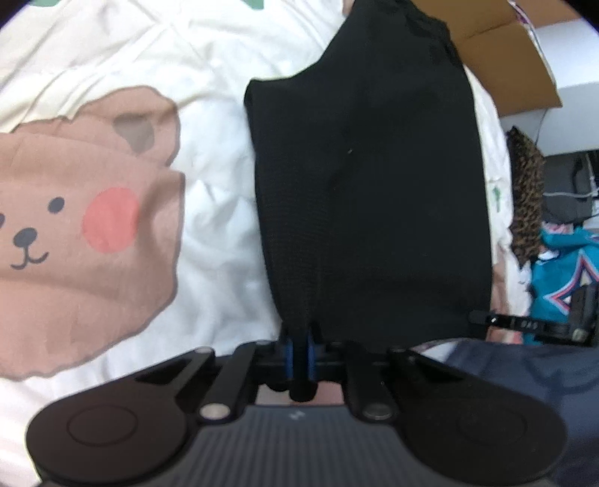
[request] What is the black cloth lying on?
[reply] The black cloth is lying on a white sheet printed with a bear.
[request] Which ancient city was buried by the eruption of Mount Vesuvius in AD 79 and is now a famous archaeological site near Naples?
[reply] Pompeii was buried by the eruption of Mount Vesuvius in AD 79.
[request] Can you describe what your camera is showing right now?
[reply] My black gripper is over a black piece of fabric spread on a white, bear-printed sheet, with a cardboard box and some other items off to the right.
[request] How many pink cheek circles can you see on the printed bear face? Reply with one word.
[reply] One
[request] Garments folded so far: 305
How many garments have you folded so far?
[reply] 305 garments
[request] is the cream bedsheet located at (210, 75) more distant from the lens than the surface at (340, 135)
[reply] no
